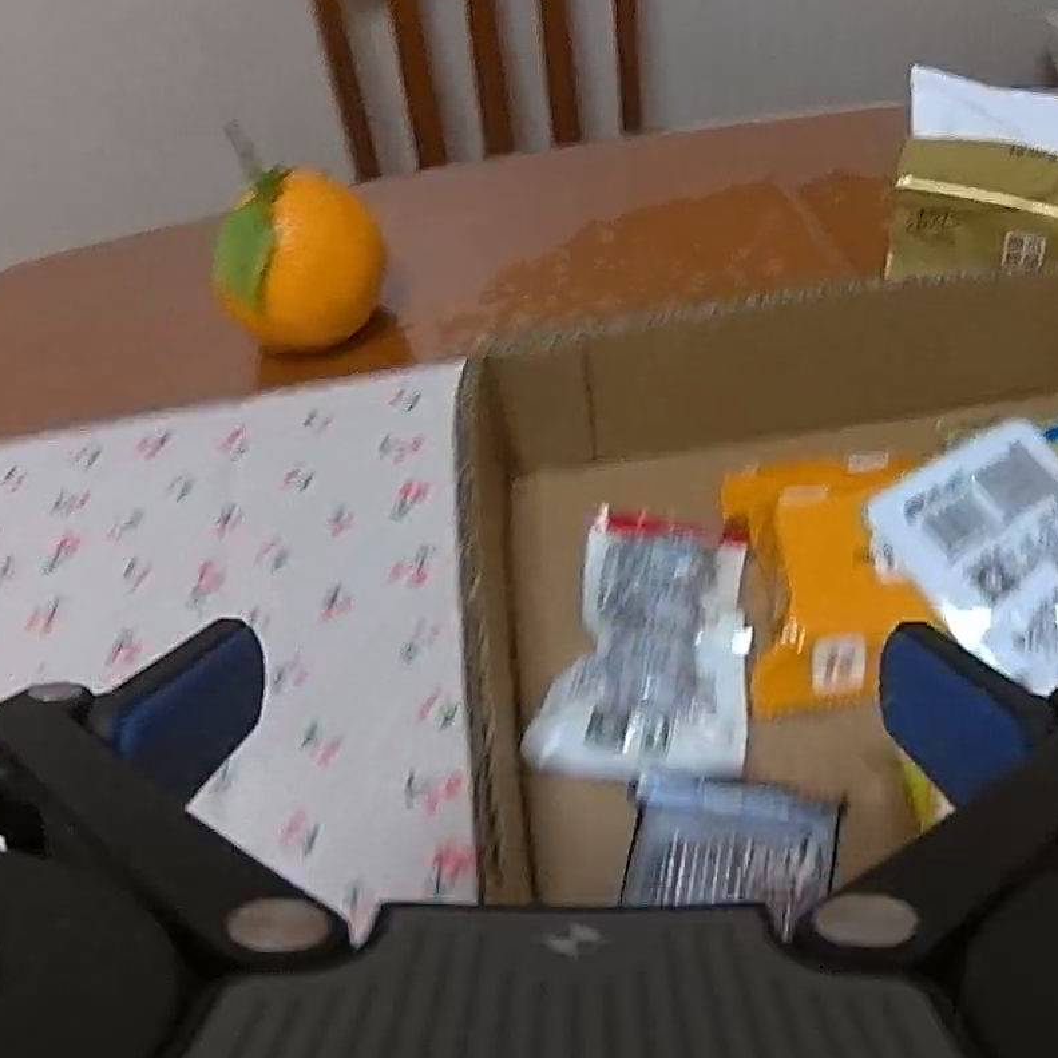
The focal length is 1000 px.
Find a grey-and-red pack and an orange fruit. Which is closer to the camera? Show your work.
Grey-and-red pack: pixel (652, 646), depth ≈ 27.9 cm
Orange fruit: pixel (304, 252), depth ≈ 41.3 cm
Compare the depths: 27.9 < 41.3
Answer: grey-and-red pack
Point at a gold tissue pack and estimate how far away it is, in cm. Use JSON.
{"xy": [1031, 205], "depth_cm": 39.3}
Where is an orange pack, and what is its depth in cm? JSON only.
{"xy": [825, 582], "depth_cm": 28.1}
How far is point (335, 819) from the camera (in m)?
0.279
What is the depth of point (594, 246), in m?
0.498
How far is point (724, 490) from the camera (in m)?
0.319
